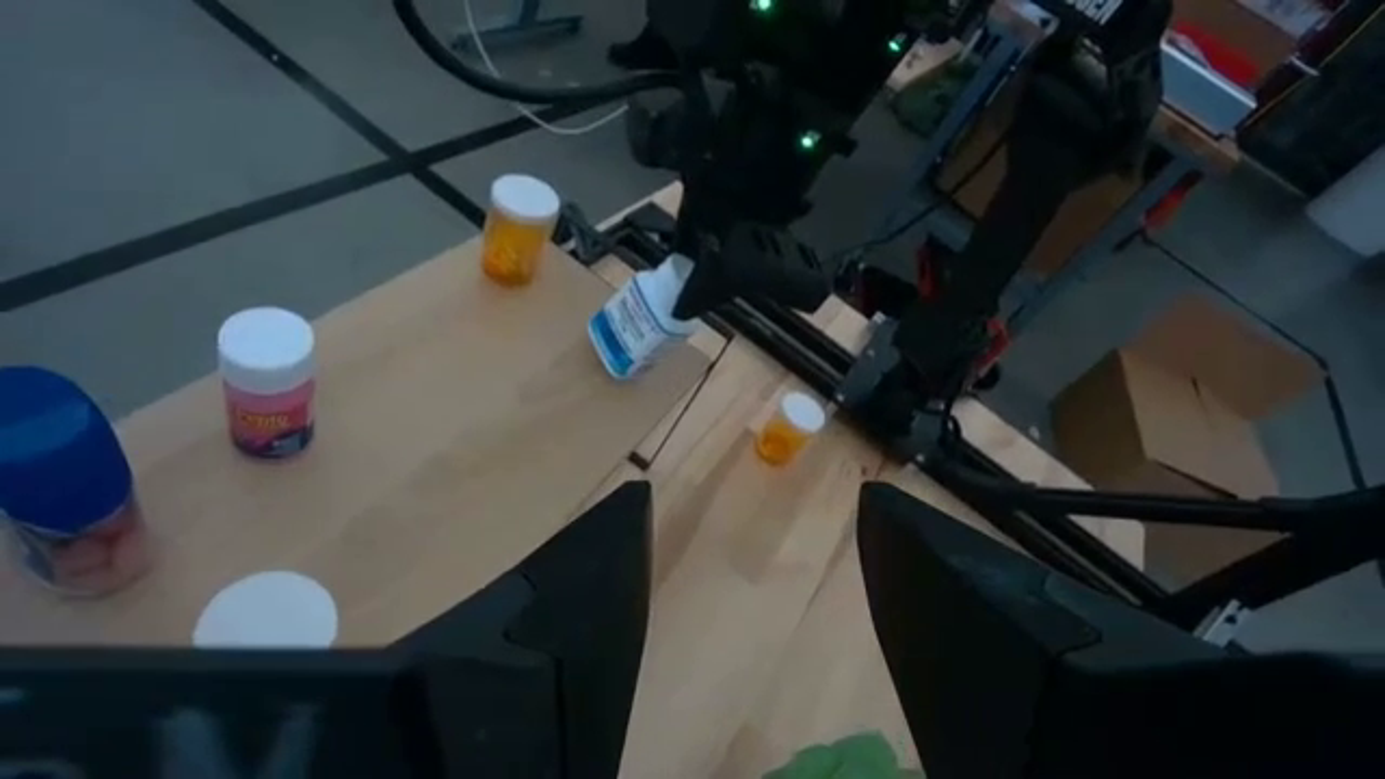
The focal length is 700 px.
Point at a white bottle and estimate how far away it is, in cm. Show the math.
Location: (637, 332)
Endpoints: (625, 284), (672, 347)
Size in pixels = sqrt((672 - 625)^2 + (347 - 284)^2) = 79 px
True size: about 5.0 cm
Distance = focal length * true size / size in pixels = 700 * 5.0 / 79 = 44.3 cm
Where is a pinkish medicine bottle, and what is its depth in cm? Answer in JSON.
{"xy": [267, 334], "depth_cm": 31.3}
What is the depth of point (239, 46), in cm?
207.2
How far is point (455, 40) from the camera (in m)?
2.542
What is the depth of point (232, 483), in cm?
34.0
